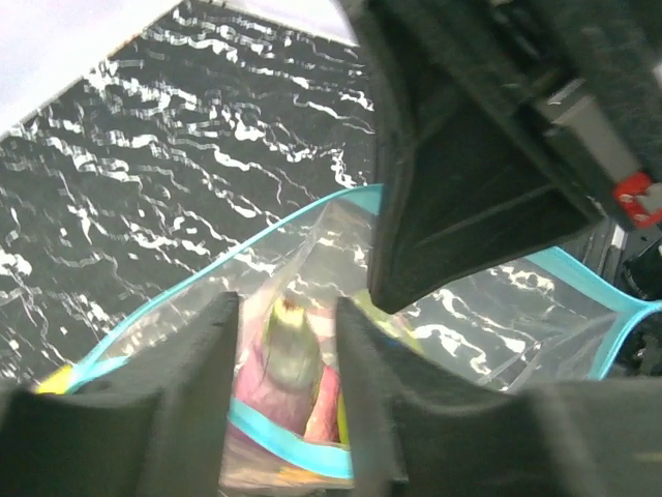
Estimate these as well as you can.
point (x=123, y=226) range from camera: 49 cm
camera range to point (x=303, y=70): 66 cm
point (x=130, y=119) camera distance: 59 cm
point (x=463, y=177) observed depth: 13 cm
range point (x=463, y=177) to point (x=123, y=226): 45 cm
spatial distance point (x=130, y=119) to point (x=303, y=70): 26 cm
